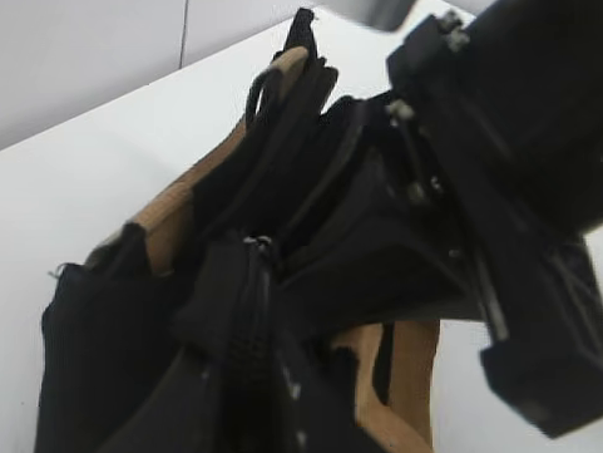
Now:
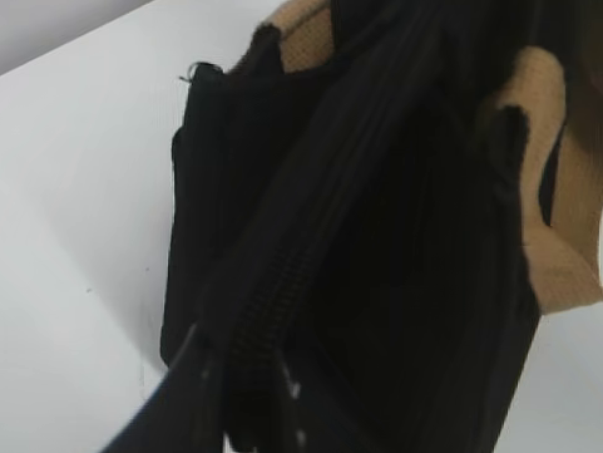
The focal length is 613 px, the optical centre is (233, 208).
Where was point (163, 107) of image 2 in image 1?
[40, 227]
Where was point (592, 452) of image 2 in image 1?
out of view
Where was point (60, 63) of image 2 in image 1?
out of view
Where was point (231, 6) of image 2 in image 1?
[111, 131]
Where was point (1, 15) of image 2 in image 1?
out of view
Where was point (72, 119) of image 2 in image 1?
out of view
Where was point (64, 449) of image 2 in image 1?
out of view
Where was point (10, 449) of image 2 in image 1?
out of view
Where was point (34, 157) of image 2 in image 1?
out of view
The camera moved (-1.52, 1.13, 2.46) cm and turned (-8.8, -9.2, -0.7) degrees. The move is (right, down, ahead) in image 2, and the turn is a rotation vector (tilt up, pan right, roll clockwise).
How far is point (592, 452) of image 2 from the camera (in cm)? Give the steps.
Same point in image 1: out of view, so can't triangulate
Estimated depth ≈ 26.3 cm
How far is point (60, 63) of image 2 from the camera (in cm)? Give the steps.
Same point in image 1: out of view, so can't triangulate
Estimated depth ≈ 38.7 cm
